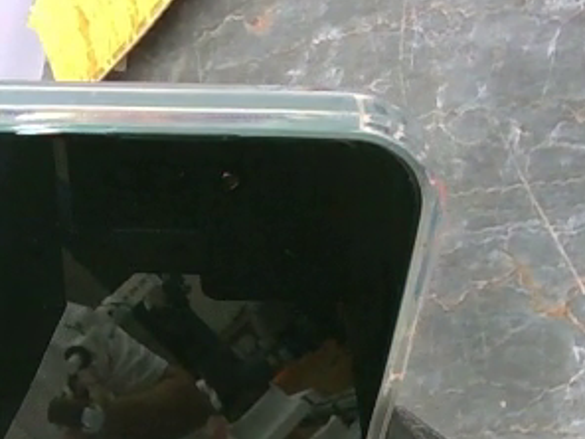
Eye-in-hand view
Prompt: distance from camera to the point at <554, 111>? Roughly is fine. Write numbers in words.
Response: fourteen inches

Prompt: Camera-to-point at <327, 50> range? Roughly is fine. Write numbers in words.
Response: eighteen inches

Prompt: depth of the point at <449, 198>
Roughly is fine. Write numbers in words.
Response: fifteen inches

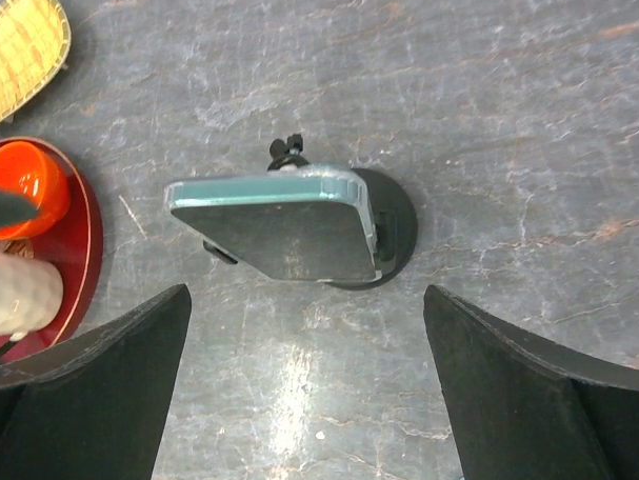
Prompt: distance from camera to the point at <471, 143>? Roughly is fine. Write numbers in words.
Response: fourteen inches

Prompt: Camera-to-point at <93, 197> range? Roughly is fine. Write numbers in words.
Response: nineteen inches

Prompt: depth of the point at <402, 351>
Roughly is fine. Write numbers in words.
Response: fourteen inches

